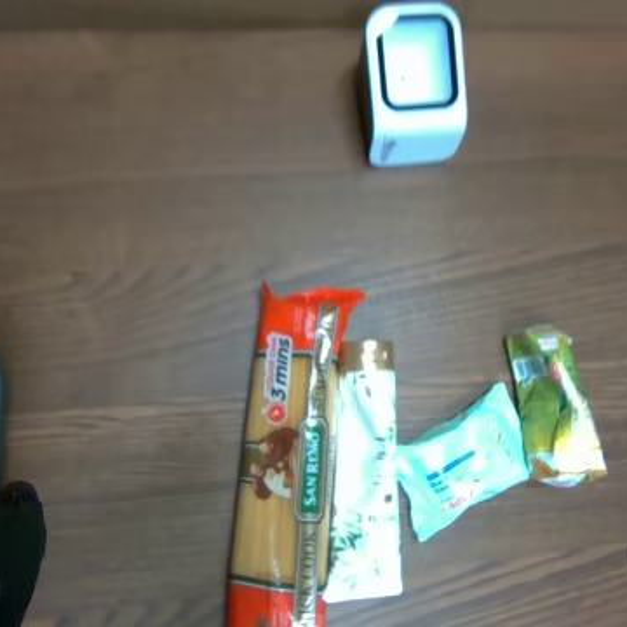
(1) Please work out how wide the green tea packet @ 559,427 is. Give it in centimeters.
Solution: 5.6 centimeters
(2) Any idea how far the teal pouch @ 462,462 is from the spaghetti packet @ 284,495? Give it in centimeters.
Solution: 15.4 centimeters
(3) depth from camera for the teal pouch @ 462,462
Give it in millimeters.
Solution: 482 millimeters
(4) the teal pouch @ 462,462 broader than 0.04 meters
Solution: yes
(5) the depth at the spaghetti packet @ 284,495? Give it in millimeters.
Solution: 444 millimeters
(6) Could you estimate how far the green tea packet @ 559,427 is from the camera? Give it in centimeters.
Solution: 47.8 centimeters
